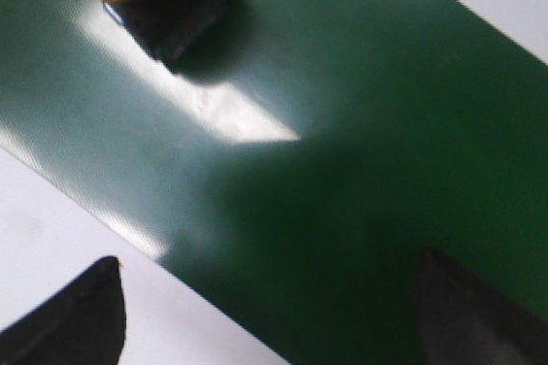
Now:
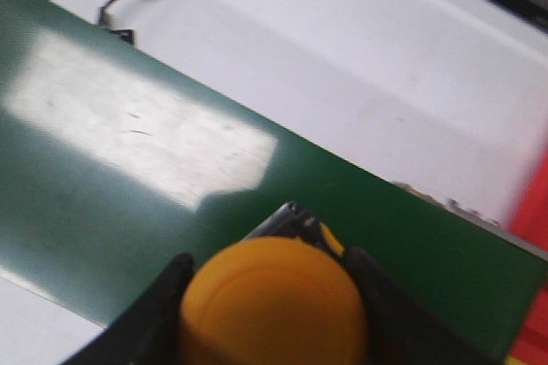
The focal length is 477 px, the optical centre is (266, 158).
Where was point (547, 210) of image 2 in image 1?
out of view
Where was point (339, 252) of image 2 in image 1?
on the gripper
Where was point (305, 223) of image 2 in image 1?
moved
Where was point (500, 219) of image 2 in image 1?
out of view
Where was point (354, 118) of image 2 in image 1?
out of view
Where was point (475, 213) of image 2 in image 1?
out of view
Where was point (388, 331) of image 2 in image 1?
on the gripper
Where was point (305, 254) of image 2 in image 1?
moved
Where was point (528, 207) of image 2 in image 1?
out of view
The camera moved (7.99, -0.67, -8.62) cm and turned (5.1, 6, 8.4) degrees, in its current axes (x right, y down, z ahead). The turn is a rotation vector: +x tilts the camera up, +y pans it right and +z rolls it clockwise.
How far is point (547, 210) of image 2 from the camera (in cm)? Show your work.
Same point in image 1: out of view, so can't triangulate
Depth ≈ 35.7 cm
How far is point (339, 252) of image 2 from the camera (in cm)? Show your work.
Same point in image 1: it moves with the camera, so can't triangulate
Depth ≈ 11.1 cm
